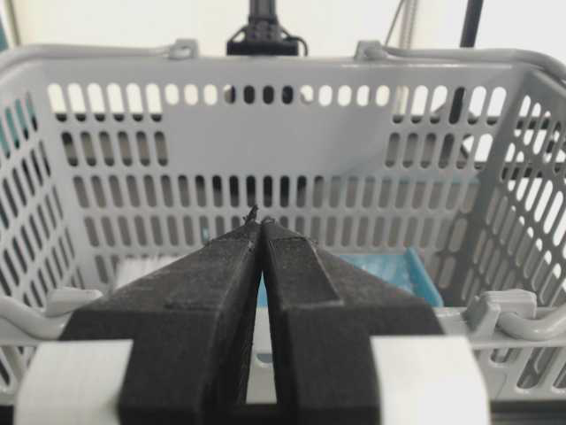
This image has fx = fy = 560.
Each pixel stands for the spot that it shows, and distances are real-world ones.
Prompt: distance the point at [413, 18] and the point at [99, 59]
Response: 790 mm.

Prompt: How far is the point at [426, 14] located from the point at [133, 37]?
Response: 562 mm.

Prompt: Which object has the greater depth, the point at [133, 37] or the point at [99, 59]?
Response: The point at [133, 37].

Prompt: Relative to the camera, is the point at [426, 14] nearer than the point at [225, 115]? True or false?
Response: False.

